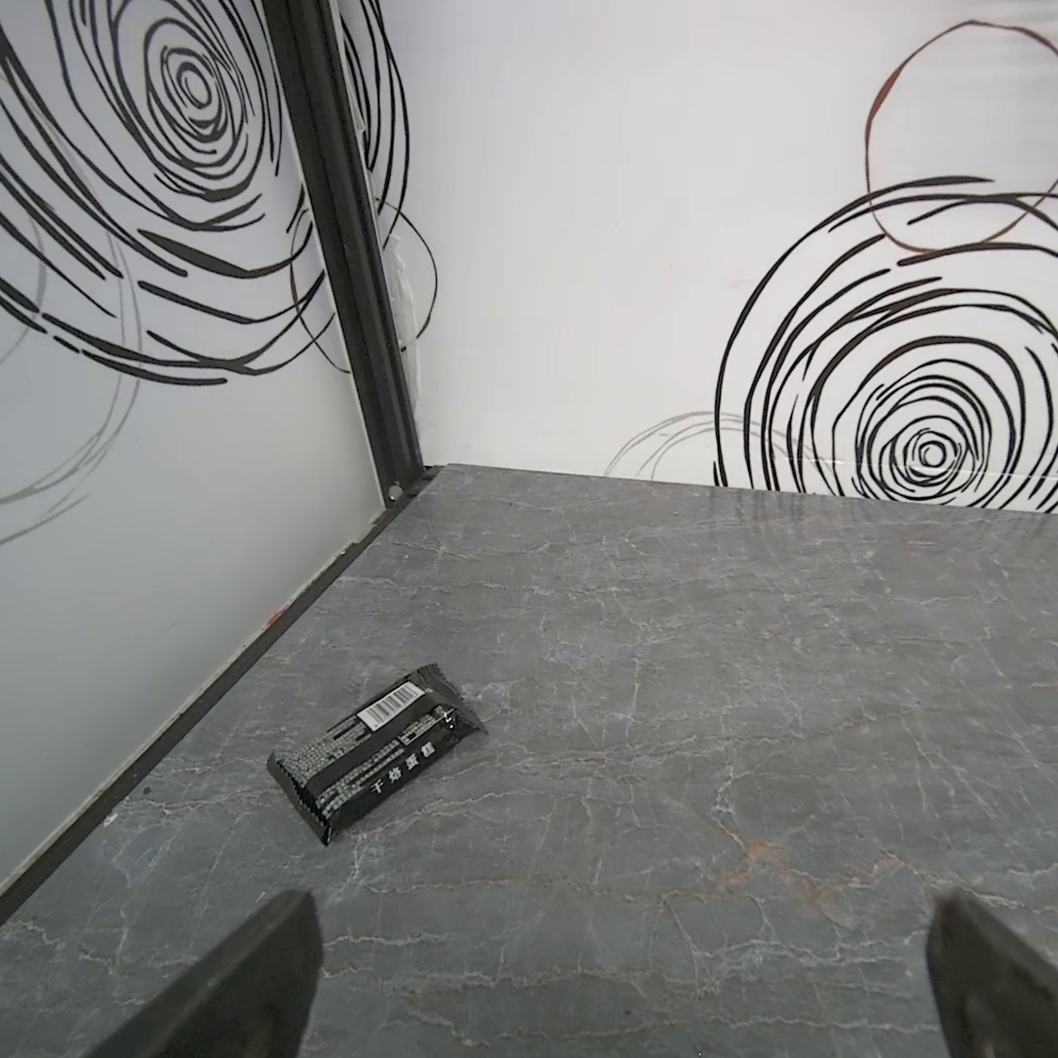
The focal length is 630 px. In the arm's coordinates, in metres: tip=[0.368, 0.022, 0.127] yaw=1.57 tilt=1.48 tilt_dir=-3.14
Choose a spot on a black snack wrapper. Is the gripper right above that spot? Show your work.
Black snack wrapper: pixel (377, 762)
Spot straight below the gripper: below the picture
Gap right in the picture: about -0.102 m
Gap up in the picture: about 0.129 m
Picture right, in the arm's axes = (cos(yaw), sin(yaw)) = (cos(1.57), sin(1.57)) = (0.001, 1.000)
Picture up, in the arm's axes = (-sin(yaw), cos(yaw)) = (-1.000, 0.001)
Move = gap right * picture right + gap up * picture up = -0.102 * (0.001, 1.000) + 0.129 * (-1.000, 0.001) = (-0.129, -0.102) m
Target = tip + move = (0.368, 0.022) + (-0.129, -0.102) = (0.239, -0.080) m
Length of the move = sqrt((-0.129)^2 + (-0.102)^2) = 0.164 m
Lined up (within 0.02 m)? 0.164 >= 0.02, so no
